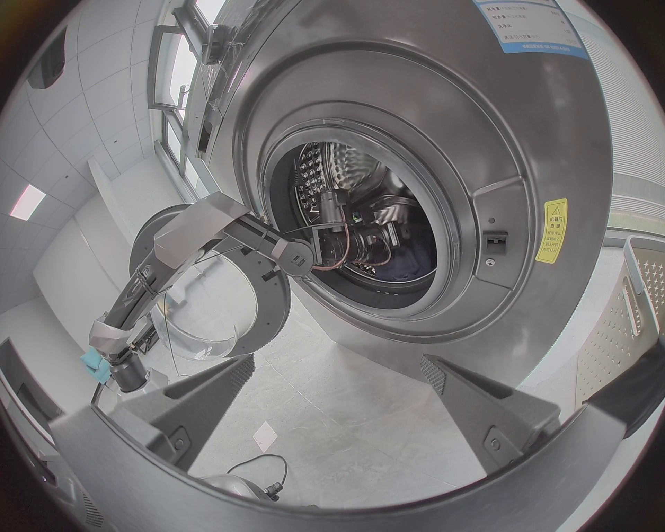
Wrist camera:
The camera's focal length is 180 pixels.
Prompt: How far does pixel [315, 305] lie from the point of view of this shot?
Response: Estimated at 50.5 cm.

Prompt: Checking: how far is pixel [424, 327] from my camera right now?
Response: 26.6 cm or so.

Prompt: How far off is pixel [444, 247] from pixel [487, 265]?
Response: They're about 4.6 cm apart.

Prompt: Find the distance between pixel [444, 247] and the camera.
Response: It's 15.6 cm away.

